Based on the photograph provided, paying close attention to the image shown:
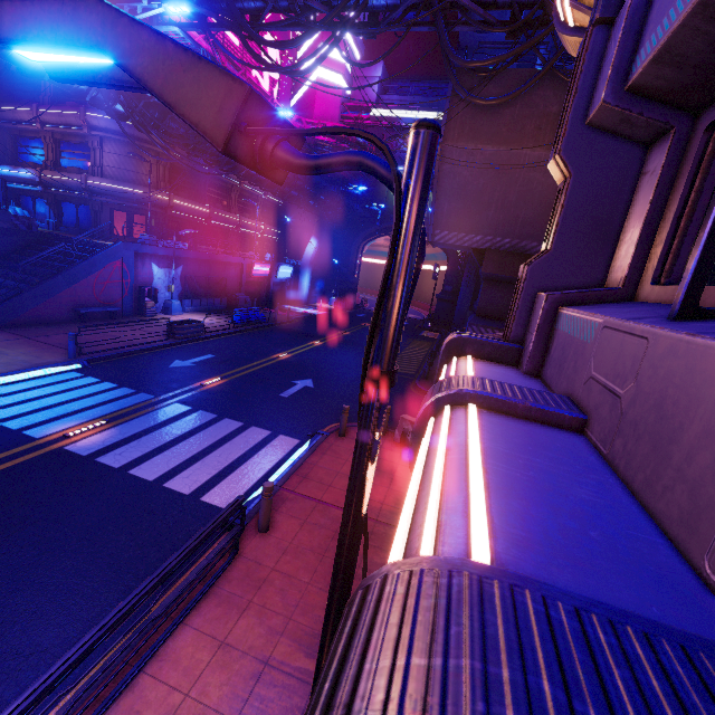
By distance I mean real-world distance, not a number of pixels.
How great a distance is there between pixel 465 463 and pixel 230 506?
5.54 meters

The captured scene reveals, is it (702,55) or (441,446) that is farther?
(702,55)

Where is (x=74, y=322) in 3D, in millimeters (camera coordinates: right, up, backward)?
(-15757, 1958, -19891)

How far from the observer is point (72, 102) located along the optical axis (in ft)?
91.8

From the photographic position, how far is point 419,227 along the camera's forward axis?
110 centimetres

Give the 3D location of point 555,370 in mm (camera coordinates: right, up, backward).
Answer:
(1569, -102, -2828)

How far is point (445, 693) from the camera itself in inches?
21.9

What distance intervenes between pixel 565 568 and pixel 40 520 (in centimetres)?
922

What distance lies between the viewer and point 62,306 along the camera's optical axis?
63.7 feet

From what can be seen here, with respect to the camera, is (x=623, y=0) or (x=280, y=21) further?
(x=280, y=21)

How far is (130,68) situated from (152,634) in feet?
20.1

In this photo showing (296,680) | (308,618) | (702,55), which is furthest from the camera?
(308,618)

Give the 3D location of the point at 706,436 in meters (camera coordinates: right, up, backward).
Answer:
(1.10, -0.25, -1.13)

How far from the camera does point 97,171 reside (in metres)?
28.2

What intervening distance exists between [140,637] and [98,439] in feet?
21.2

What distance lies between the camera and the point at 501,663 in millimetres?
601

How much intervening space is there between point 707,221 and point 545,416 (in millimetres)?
1166

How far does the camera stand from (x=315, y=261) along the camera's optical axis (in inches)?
1802

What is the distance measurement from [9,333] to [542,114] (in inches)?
961

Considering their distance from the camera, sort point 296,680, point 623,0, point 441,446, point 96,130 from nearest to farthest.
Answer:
point 441,446
point 623,0
point 296,680
point 96,130

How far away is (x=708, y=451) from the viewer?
1103 mm

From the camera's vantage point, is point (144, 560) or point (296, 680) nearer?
point (296, 680)

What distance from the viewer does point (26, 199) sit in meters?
31.6
